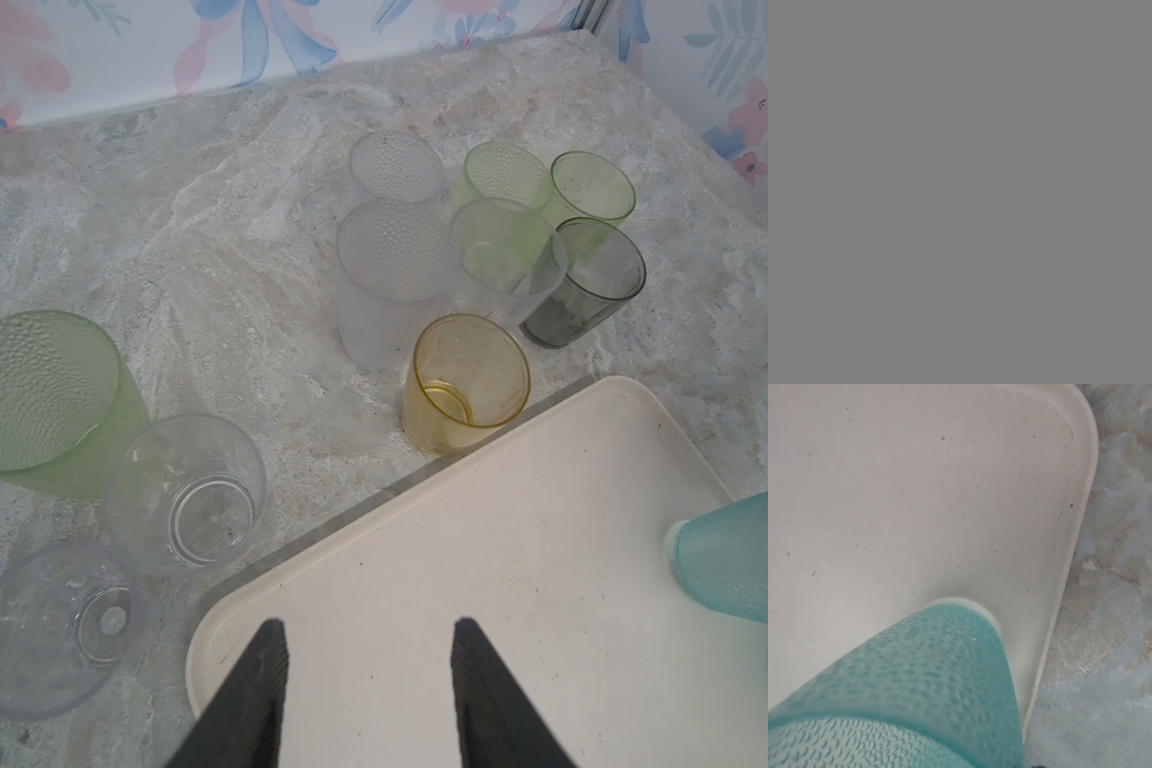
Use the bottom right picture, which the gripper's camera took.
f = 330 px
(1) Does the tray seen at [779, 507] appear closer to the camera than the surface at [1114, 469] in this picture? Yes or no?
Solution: No
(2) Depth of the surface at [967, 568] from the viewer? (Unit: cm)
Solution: It's about 18.5 cm away.
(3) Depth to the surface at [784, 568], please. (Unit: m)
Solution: 0.200 m or so.
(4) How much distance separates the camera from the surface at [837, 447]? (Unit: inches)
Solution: I'd say 7.3 in.
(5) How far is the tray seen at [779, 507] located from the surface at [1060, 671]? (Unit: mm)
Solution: Around 174 mm, point to point.
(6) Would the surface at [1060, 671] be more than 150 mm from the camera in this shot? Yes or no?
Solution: Yes
